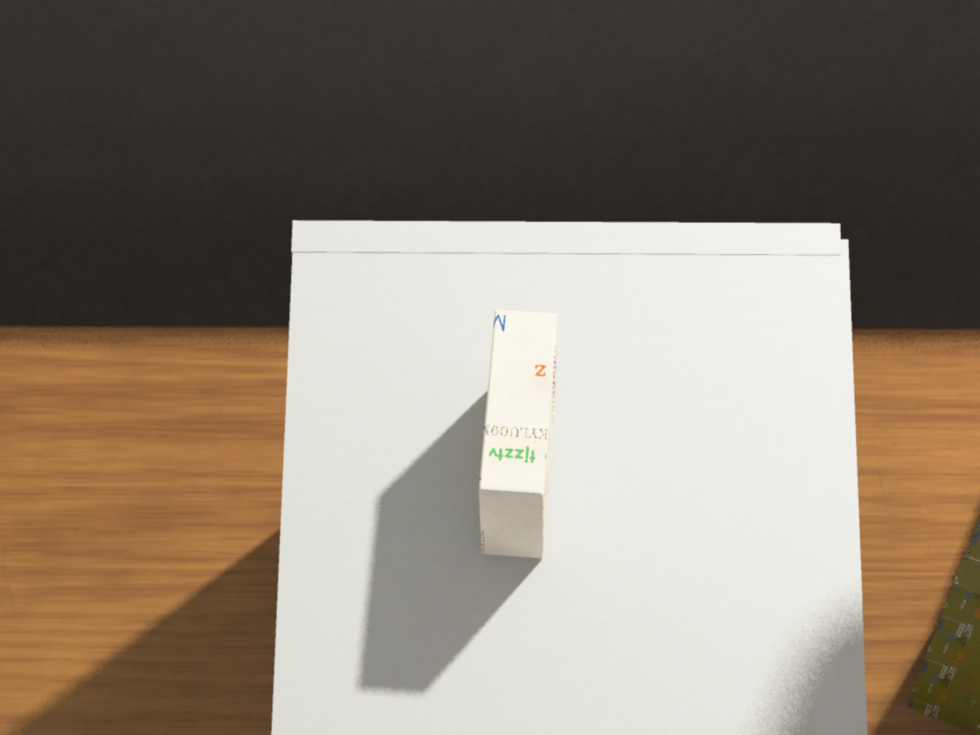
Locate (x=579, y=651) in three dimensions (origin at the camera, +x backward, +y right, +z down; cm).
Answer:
(-129.3, 3.9, 12.3)

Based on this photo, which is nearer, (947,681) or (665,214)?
(947,681)

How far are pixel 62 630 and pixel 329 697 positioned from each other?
1.318 feet

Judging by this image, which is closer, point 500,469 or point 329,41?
point 500,469

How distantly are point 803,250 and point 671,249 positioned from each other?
0.060 metres

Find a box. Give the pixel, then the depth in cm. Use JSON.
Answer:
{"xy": [518, 434], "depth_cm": 125.1}

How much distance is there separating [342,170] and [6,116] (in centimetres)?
20.3

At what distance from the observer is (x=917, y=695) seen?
5.261 feet

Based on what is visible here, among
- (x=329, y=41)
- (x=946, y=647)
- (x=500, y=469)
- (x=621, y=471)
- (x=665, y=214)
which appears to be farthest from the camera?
(x=665, y=214)

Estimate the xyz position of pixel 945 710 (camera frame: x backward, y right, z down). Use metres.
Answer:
(-1.605, 0.245, 0.184)

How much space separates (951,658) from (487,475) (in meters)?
0.389

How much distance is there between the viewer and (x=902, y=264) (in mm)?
1913

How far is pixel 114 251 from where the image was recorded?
6.255 ft

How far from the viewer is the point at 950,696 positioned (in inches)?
62.33

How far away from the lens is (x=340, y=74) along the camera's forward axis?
169.4 cm

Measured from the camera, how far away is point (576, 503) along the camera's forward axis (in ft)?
4.333

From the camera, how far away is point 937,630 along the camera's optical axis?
4.949ft

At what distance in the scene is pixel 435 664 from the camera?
1.292m
